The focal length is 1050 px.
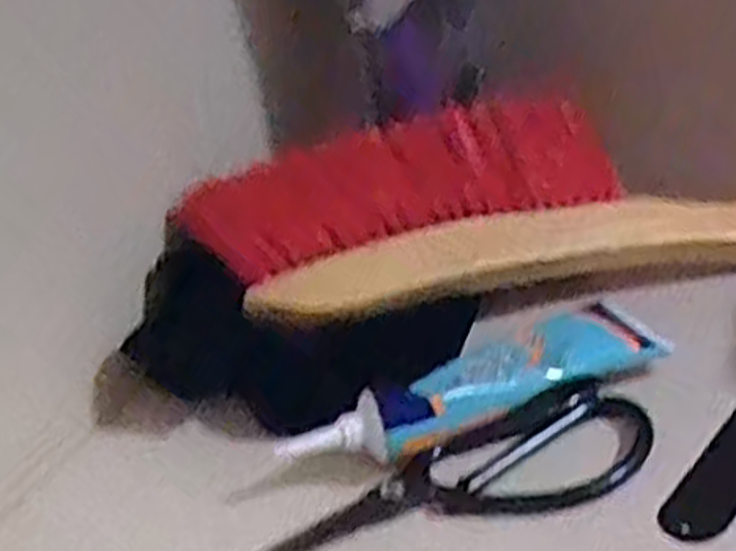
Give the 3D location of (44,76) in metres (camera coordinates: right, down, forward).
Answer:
(-0.160, -0.099, 0.534)

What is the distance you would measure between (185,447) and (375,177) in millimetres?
165

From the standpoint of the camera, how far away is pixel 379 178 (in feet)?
1.773

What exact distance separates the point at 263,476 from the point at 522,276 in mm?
168

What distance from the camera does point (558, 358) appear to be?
469 millimetres

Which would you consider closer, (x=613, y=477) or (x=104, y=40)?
(x=613, y=477)

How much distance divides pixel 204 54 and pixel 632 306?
256mm

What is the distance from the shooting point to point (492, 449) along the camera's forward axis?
453 mm

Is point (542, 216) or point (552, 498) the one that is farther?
point (542, 216)

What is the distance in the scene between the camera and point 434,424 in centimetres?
43.8

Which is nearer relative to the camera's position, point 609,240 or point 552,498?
point 552,498

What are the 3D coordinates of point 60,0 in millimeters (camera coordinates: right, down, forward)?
(-151, -135, 527)

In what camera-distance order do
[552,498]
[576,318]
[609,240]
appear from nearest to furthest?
1. [552,498]
2. [576,318]
3. [609,240]

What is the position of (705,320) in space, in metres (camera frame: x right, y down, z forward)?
(0.173, 0.023, 0.532)

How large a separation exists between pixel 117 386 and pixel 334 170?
15.2cm

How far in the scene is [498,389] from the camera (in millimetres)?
449

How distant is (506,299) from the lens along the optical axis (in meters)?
0.539

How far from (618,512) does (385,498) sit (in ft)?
0.311

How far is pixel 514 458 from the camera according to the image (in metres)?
0.447

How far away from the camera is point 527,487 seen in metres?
0.434

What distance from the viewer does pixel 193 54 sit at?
21.92 inches

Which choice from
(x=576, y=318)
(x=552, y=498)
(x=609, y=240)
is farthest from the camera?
(x=609, y=240)

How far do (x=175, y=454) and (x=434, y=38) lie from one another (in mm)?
247
